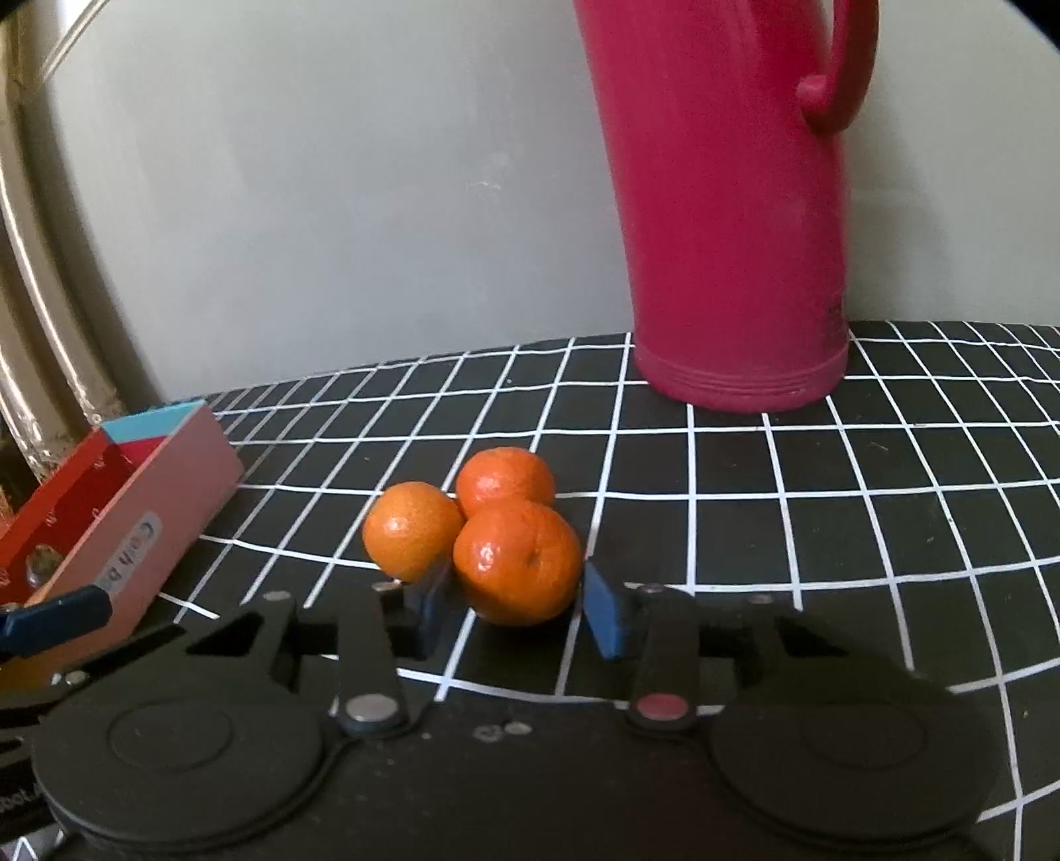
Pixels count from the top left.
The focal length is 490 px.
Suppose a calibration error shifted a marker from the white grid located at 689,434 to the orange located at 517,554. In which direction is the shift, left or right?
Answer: left
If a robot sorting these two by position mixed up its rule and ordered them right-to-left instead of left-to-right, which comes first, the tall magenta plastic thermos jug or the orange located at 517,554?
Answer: the tall magenta plastic thermos jug
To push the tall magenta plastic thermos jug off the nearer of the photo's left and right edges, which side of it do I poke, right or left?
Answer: left
